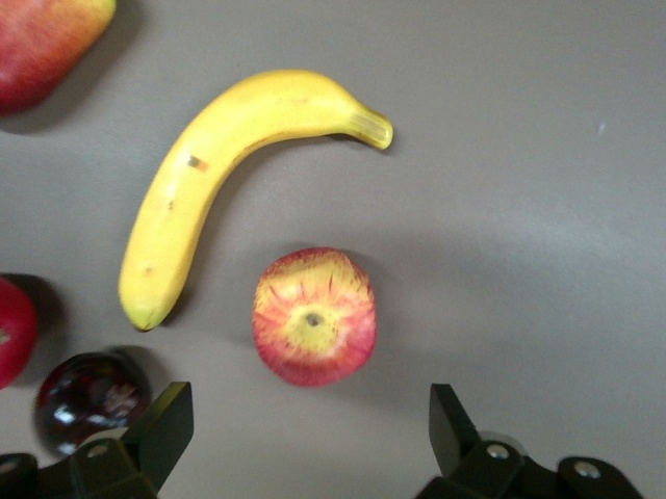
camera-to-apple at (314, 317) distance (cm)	20.0
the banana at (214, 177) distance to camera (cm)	22.0
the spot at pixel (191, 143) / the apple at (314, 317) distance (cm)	11.2
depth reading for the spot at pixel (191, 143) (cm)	21.4
